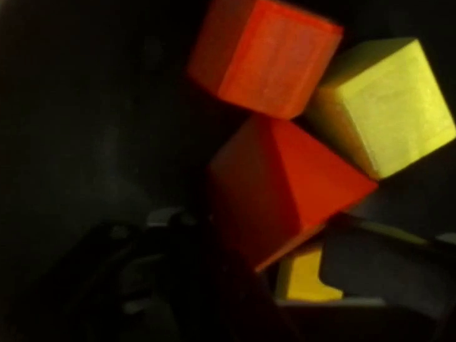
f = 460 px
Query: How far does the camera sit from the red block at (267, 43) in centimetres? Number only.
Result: 11.9
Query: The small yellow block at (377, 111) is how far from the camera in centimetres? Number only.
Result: 13.1
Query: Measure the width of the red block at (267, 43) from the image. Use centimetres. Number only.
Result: 3.7
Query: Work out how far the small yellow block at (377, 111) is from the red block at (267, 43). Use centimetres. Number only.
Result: 4.0
